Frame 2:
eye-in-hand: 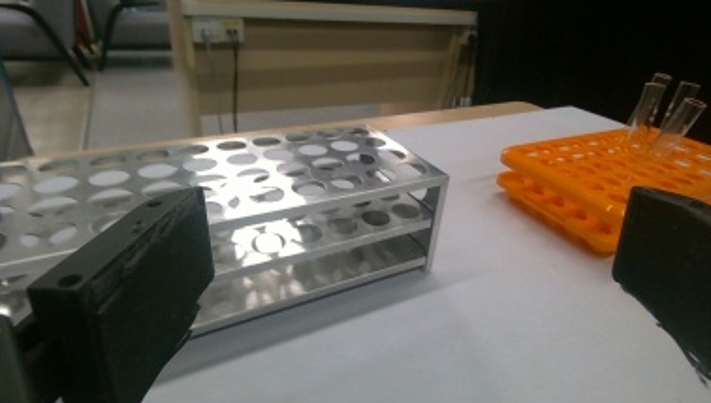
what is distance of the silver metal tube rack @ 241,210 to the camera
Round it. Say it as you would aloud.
Twenty centimetres

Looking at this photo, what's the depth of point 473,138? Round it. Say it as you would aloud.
Fifty-three centimetres

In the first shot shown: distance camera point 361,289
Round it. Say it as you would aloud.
Twenty-six centimetres

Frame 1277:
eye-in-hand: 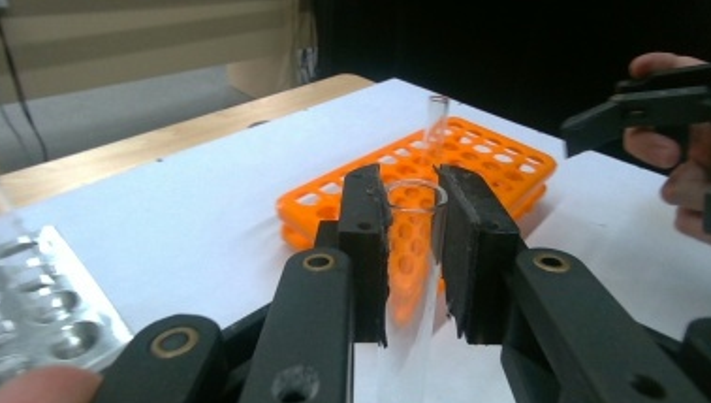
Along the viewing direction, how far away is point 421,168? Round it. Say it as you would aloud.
Thirty-five centimetres

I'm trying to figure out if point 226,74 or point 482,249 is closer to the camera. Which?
Point 482,249

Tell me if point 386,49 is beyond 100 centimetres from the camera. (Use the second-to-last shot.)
Yes

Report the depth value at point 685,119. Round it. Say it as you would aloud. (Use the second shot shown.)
Twenty-three centimetres

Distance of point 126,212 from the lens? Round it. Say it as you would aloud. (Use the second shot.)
Thirty-five centimetres

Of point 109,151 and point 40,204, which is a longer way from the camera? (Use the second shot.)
Point 109,151

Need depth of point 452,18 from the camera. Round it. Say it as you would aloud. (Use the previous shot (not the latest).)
One hundred seventy-six centimetres

